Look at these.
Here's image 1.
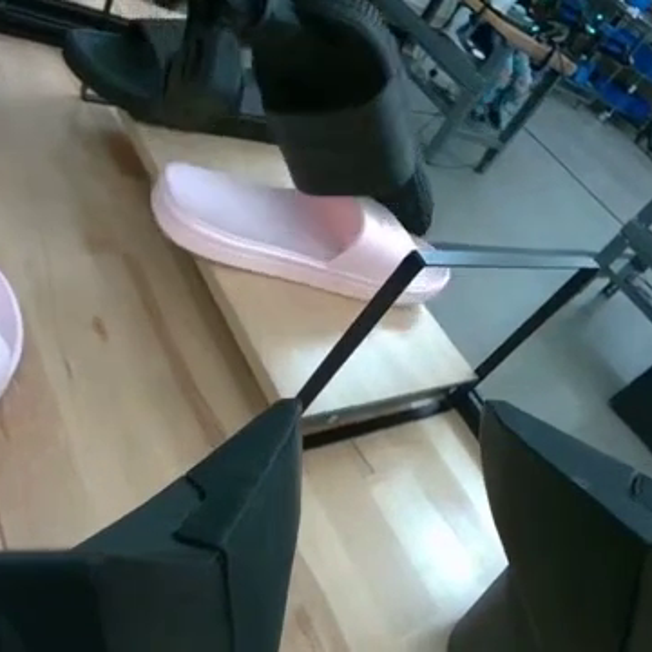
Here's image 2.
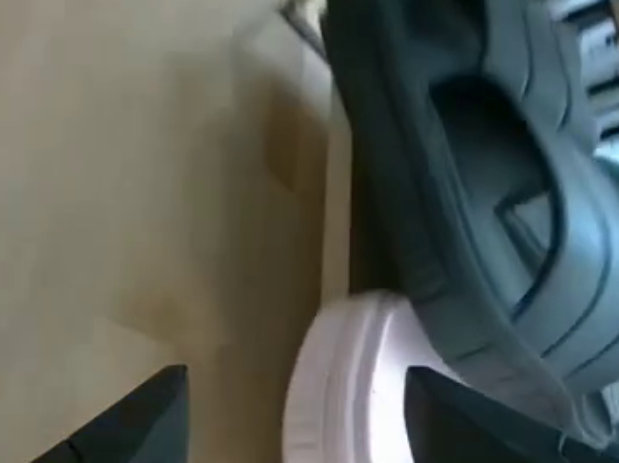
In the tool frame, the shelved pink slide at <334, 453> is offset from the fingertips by 1.0 centimetres right, 3.6 centimetres down and 2.8 centimetres forward.
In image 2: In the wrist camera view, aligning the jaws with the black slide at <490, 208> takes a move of 6.4 centimetres right and 1.7 centimetres up.
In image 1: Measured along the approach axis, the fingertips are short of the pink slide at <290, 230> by 34.7 centimetres.
